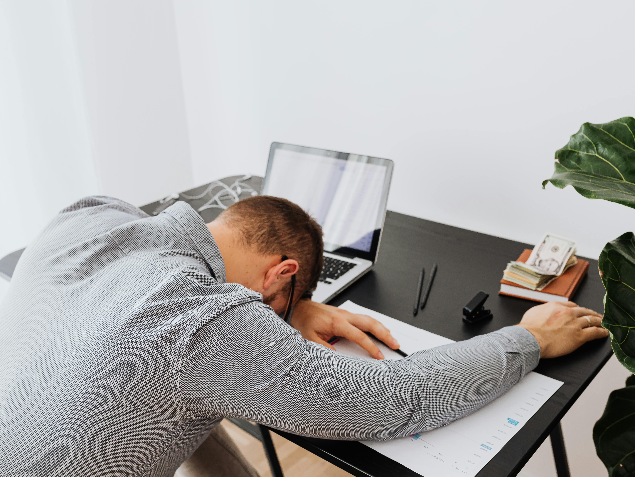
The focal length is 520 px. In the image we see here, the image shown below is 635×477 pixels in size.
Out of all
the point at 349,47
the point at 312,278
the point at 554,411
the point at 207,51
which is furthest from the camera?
the point at 207,51

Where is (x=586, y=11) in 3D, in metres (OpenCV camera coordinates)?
(0.64, -0.54, 1.25)

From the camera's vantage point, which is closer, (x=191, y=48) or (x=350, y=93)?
(x=350, y=93)

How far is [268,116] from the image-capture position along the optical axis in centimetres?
202

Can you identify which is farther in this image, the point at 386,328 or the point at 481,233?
the point at 481,233

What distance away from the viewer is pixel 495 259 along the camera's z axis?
137cm

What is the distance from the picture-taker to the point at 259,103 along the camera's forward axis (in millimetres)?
2029

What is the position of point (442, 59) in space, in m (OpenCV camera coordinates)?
(0.36, -0.52, 1.50)

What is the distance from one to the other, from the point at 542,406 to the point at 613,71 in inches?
33.6

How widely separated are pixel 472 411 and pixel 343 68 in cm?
123

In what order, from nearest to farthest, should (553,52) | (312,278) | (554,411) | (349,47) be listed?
(554,411) → (312,278) → (553,52) → (349,47)

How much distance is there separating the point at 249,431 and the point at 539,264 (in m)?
1.13

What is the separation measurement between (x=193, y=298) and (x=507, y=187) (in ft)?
3.57

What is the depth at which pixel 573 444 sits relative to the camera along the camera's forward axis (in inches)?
61.7

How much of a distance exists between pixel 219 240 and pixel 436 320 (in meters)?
0.50

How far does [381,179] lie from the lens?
136cm

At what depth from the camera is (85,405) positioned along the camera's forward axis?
691 mm

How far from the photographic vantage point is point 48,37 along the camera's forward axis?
1.91 m

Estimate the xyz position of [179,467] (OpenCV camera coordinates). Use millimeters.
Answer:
(-371, 616, 1392)

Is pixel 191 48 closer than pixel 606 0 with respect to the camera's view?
No

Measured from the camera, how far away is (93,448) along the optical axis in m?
0.70

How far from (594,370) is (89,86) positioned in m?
1.96

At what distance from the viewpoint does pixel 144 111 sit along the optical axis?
2.25 meters
